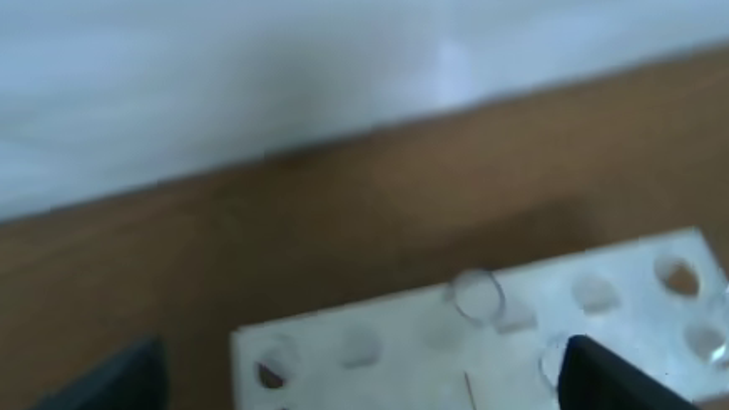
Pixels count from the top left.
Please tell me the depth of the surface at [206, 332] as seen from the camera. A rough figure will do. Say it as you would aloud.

Thirty centimetres.

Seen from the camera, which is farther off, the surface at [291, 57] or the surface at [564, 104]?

The surface at [564, 104].

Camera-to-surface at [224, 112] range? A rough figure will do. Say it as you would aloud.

Thirty-one centimetres.

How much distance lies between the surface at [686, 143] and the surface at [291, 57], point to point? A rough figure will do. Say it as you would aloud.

Twenty-four centimetres.

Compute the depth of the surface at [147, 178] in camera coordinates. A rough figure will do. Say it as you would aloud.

Thirty-five centimetres.

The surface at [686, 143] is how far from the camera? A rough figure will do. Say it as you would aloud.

Thirty-two centimetres.

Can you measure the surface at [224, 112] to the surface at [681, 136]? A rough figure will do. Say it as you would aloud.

Twenty-seven centimetres.

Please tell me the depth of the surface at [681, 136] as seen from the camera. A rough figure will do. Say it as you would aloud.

Thirty-three centimetres.

